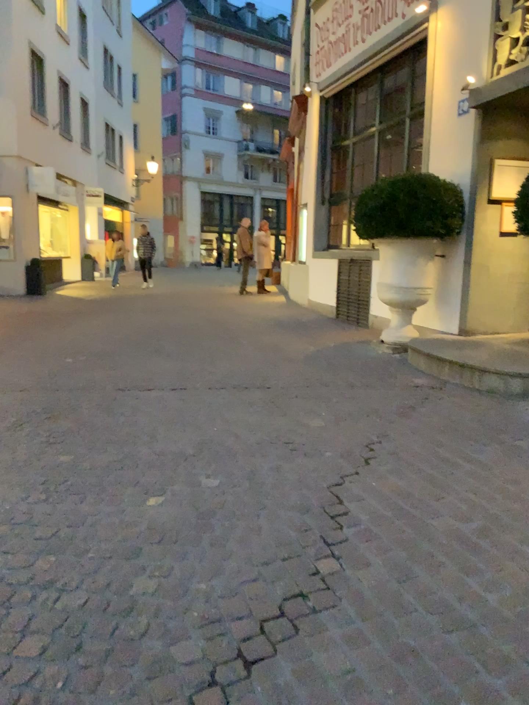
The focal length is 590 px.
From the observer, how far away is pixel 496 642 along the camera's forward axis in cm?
179

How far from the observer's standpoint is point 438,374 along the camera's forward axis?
4793 millimetres

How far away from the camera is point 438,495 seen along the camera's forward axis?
278cm

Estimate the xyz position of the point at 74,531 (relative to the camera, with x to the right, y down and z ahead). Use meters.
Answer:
(-0.85, 0.84, 2.64)

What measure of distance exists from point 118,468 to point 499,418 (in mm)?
2396

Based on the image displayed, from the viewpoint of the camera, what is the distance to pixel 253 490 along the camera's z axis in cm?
294

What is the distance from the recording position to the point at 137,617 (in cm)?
203

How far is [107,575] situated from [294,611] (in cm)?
77

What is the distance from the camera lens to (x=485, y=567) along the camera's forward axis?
2.18 m

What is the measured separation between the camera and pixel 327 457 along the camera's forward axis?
3.31m

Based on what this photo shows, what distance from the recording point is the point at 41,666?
1.82 m

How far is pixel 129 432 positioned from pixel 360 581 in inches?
84.4

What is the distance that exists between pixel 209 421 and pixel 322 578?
76.8 inches

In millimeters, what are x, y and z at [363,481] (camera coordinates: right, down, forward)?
(507, 694, 2965)

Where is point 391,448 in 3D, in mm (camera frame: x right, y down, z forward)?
(735, 599, 3369)

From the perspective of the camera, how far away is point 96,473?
3.25 metres

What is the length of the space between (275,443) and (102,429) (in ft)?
4.04

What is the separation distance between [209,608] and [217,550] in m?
0.37
